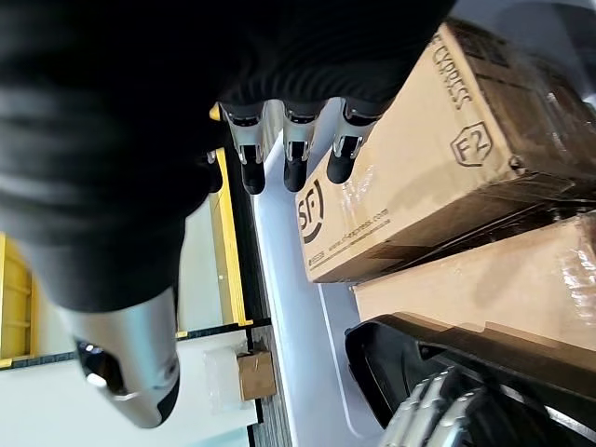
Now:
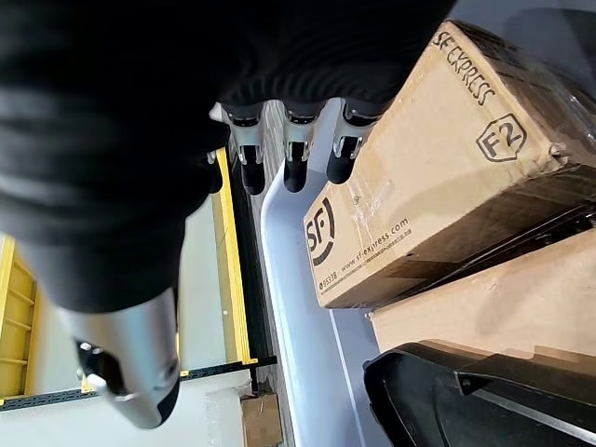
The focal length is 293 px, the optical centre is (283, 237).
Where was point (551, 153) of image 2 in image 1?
[511, 164]
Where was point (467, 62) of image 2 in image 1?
[451, 64]
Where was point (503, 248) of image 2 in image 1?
[472, 235]
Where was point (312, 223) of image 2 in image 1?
[303, 203]
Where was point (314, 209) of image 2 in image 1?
[305, 190]
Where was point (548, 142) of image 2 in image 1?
[510, 153]
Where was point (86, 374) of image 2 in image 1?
on the gripper
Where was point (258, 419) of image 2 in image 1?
[253, 374]
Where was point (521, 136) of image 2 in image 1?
[488, 145]
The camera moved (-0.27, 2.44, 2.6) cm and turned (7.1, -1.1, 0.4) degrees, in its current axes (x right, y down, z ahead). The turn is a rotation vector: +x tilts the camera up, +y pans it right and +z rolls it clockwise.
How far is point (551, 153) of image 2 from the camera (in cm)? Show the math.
Match in image 1: (511, 164)
Lens distortion: small
With the camera's turn undone = (511, 164) rotated by (-7.1, 1.1, -0.4) degrees = (514, 199)
Disparity in y = 199 - 153 = 46 px
Pixels from centre = 199 - 237 = -38 px
Depth = (focal length · move down - pixels from centre · move ahead) / disparity = (293 · 2.44 - (-38) · 2.6) / 46 = (714.92 - (-98.8)) / 46 = 813.72 / 46 = 17.7 cm
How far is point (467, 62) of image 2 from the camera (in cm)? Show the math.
Match in image 1: (451, 64)
Lens distortion: small
With the camera's turn undone = (451, 64) rotated by (-7.1, 1.1, -0.4) degrees = (447, 107)
Disparity in y = 107 - 62 = 45 px
Pixels from centre = 107 - 237 = -130 px
Depth = (focal length · move down - pixels from centre · move ahead) / disparity = (293 · 2.44 - (-130) · 2.6) / 45 = (714.92 - (-338)) / 45 = 1052.92 / 45 = 23.4 cm
